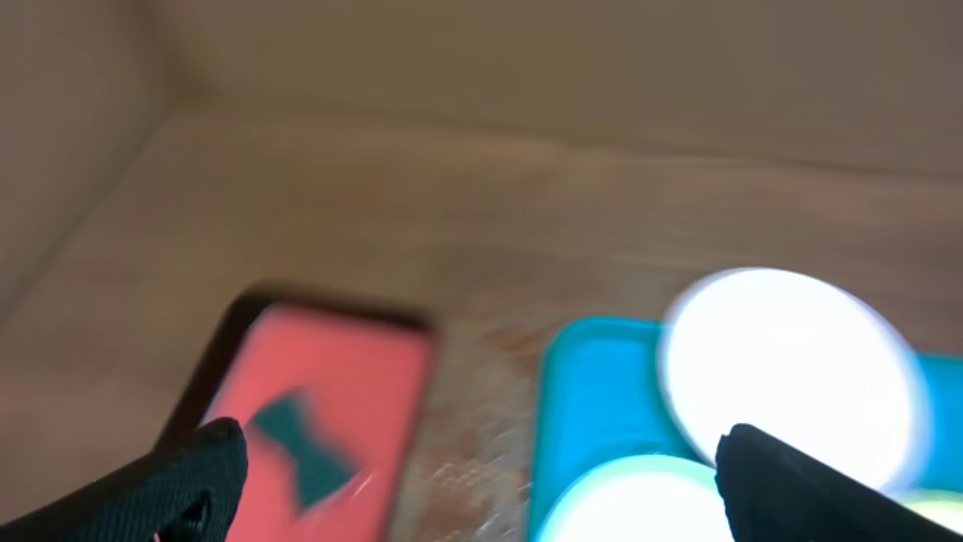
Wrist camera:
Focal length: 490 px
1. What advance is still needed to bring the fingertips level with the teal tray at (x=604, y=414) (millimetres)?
Around 232 millimetres forward.
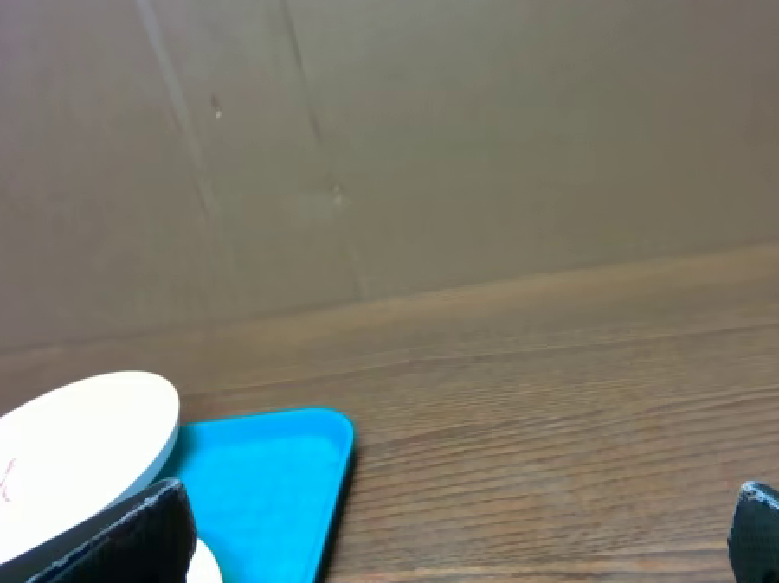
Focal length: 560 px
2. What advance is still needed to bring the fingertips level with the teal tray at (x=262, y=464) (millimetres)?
Around 251 millimetres forward.
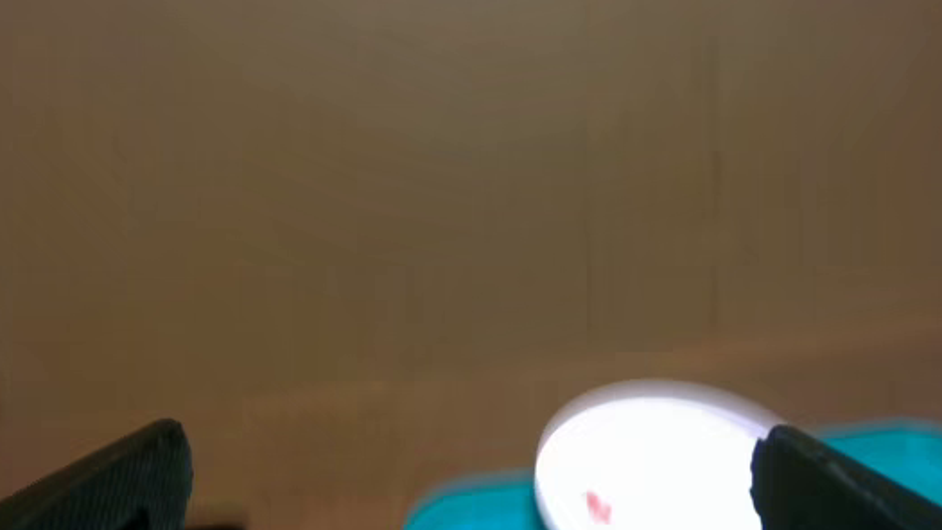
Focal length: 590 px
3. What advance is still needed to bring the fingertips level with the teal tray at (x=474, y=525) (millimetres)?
Around 207 millimetres forward.
